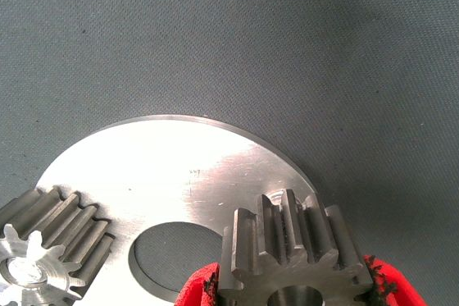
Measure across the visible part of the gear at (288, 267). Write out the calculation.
Physical size ~ 3.9 cm
Opposite edges: (221, 261), (369, 275)
Size in pixels = sqrt((369 - 221)**2 + (275 - 261)**2) = 149 px
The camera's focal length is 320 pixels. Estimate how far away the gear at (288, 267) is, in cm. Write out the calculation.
Depth = focal length * physical size / size in pixels = 320 * 3.9 / 149 = 8.4 cm
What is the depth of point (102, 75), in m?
0.110
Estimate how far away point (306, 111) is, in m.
0.119
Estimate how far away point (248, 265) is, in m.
0.077
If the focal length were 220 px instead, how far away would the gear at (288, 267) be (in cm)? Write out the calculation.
Depth = focal length * physical size / size in pixels = 220 * 3.9 / 149 = 5.8 cm
